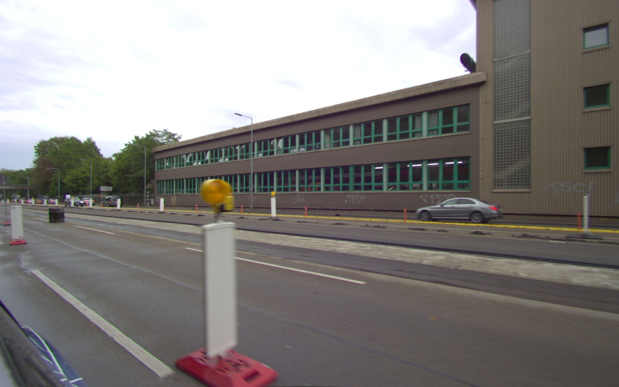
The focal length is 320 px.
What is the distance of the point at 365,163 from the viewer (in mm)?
29995

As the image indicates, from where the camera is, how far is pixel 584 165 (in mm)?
19757

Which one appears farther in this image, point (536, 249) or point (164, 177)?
point (164, 177)

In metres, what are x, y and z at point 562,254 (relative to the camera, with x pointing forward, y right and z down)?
(7.24, 5.80, 1.36)

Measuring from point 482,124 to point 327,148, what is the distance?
15.0m

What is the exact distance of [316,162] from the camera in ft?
112

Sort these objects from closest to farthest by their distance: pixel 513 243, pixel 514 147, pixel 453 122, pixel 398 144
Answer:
1. pixel 513 243
2. pixel 514 147
3. pixel 453 122
4. pixel 398 144

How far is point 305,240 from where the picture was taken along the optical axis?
11056mm

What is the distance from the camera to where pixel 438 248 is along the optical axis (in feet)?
27.8

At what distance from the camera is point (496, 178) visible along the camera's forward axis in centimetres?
2311

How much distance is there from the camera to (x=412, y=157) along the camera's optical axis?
1064 inches

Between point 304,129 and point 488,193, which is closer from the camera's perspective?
point 488,193

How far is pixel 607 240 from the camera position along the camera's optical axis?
30.4 ft

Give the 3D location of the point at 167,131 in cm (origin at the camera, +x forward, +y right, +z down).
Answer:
(6210, -2656, -1148)

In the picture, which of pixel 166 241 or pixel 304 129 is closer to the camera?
pixel 166 241

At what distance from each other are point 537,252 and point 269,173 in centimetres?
3318

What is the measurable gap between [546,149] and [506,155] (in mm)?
2299

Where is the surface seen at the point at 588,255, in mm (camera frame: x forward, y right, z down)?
(7075, 6244, 1341)

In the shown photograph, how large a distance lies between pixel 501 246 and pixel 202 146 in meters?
46.3

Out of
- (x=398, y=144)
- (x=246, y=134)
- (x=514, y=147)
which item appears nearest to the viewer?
(x=514, y=147)

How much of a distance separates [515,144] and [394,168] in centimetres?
1211

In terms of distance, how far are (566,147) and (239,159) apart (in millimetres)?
34142

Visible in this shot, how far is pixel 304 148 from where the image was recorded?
116 ft
